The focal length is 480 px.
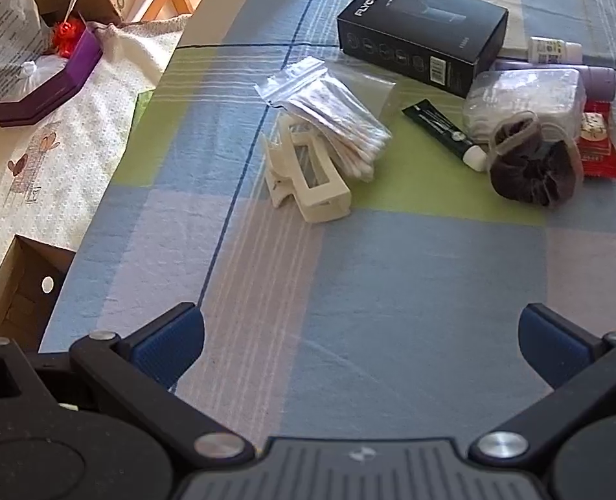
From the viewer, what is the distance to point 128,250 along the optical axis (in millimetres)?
345

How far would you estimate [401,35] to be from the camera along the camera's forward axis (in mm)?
346

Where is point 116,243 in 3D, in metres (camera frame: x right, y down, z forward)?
(-0.146, -0.002, 0.351)

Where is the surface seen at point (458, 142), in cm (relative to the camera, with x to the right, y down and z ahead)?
(10.6, -7.5, 32.4)

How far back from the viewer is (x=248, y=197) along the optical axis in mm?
349

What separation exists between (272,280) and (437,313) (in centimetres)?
10.6

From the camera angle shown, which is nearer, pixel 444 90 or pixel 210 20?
pixel 444 90

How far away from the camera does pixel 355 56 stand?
398 mm

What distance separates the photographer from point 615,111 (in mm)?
327

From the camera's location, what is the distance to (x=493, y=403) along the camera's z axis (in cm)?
25.0

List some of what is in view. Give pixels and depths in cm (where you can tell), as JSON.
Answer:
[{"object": "clear plastic packet", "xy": [526, 95]}, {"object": "bench", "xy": [422, 295], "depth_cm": 29.0}, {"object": "dark green tube", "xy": [443, 133], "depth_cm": 33.2}, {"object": "black carton", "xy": [422, 34], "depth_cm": 34.2}]

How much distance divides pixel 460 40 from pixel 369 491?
1.154 ft

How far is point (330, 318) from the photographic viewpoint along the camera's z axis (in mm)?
294

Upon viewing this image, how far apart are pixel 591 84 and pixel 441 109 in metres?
0.126

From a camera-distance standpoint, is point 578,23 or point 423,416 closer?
point 423,416

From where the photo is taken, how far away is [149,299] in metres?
0.322

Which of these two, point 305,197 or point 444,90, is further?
point 444,90

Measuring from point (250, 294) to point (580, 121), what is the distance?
0.252 meters
